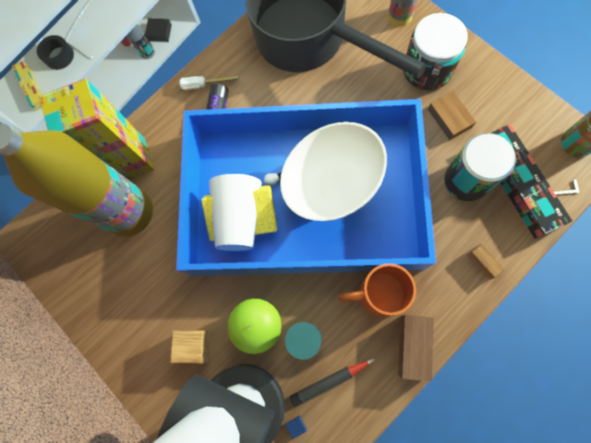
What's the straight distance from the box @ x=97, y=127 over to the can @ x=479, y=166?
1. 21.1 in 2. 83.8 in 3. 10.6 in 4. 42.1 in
1
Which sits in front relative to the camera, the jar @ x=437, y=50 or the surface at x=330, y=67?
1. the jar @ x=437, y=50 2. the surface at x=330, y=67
1
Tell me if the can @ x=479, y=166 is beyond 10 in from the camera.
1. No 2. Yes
2
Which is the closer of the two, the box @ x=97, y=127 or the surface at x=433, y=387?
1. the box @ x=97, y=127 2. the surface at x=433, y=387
1
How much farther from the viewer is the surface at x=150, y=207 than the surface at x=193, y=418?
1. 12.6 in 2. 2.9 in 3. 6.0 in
1
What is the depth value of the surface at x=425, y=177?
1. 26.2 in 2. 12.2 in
1
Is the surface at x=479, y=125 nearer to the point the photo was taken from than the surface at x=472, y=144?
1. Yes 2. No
2
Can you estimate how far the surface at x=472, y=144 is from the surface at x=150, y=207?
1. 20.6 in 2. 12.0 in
1
